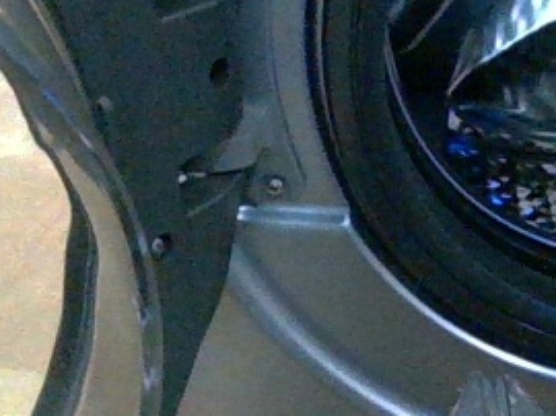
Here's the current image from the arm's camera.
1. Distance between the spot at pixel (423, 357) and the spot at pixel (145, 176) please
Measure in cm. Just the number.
20.9
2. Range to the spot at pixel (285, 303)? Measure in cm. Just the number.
44.1
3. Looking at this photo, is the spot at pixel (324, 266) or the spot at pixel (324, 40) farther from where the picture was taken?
spot at pixel (324, 266)
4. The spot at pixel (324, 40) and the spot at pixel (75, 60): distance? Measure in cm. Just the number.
12.8
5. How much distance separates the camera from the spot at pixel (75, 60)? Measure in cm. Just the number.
27.3
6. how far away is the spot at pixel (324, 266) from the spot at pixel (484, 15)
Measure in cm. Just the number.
45.6
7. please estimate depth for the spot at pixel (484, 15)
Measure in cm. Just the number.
78.7
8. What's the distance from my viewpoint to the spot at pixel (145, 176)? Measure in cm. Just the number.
31.8
